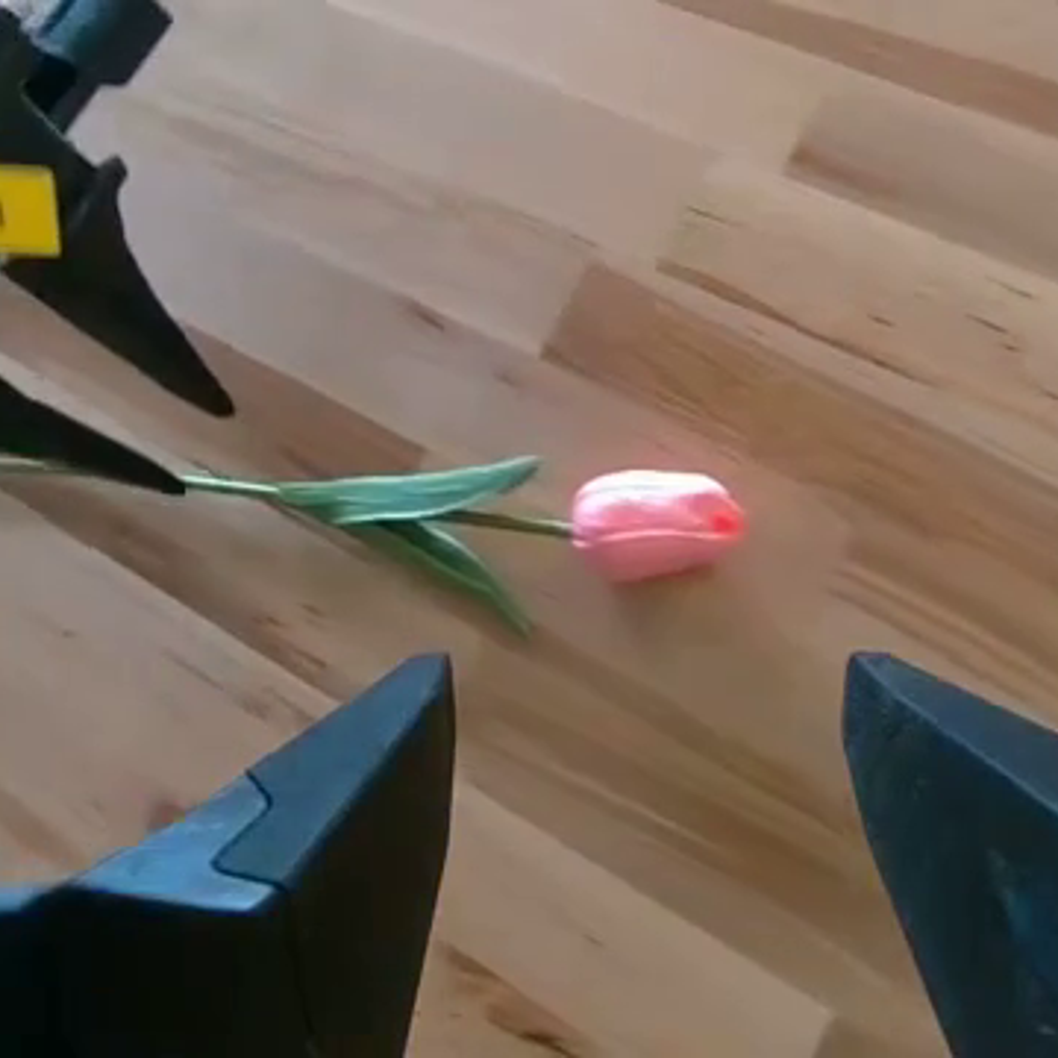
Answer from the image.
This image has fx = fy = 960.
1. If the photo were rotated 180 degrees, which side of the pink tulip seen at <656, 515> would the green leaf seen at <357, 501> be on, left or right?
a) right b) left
a
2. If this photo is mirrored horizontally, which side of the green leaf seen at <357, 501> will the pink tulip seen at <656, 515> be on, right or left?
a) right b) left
b
